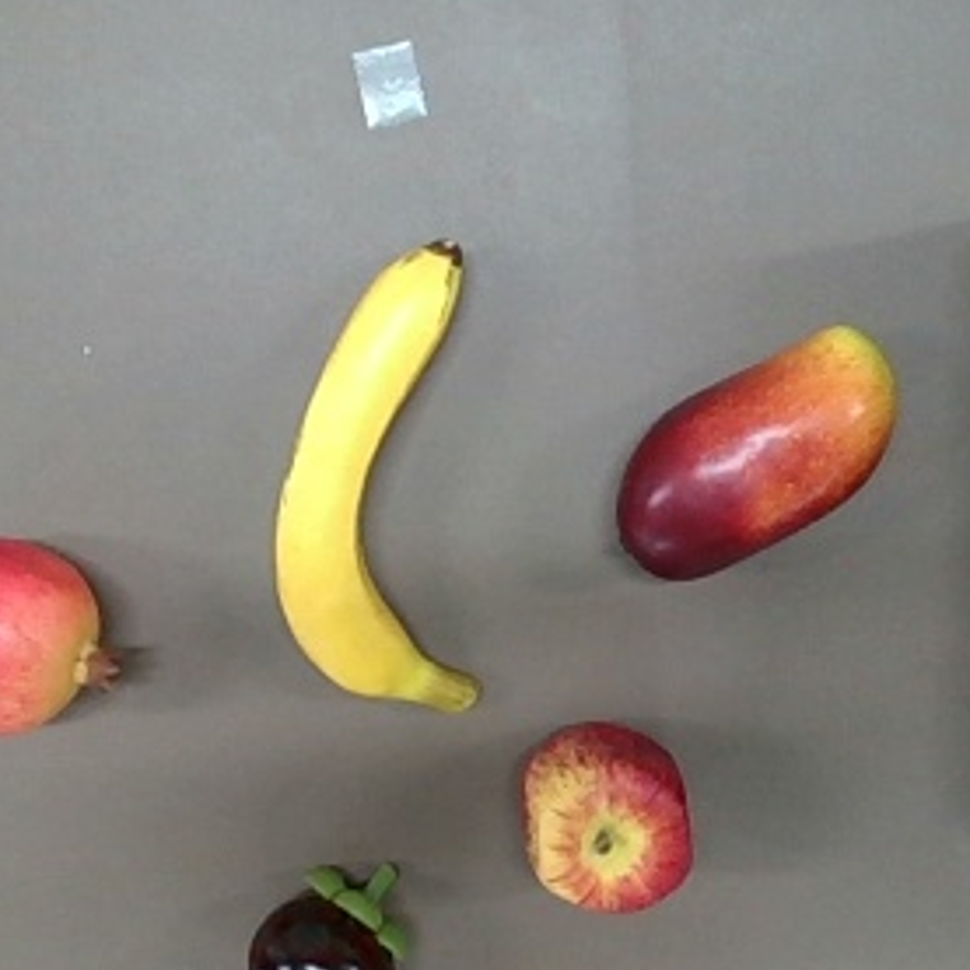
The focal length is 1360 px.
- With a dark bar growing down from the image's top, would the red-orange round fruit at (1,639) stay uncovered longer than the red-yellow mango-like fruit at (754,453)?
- yes
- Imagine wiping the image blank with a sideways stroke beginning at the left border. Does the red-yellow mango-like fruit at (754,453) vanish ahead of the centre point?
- no
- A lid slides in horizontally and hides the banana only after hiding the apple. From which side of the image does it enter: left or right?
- right
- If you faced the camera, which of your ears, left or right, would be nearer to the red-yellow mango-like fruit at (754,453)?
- left
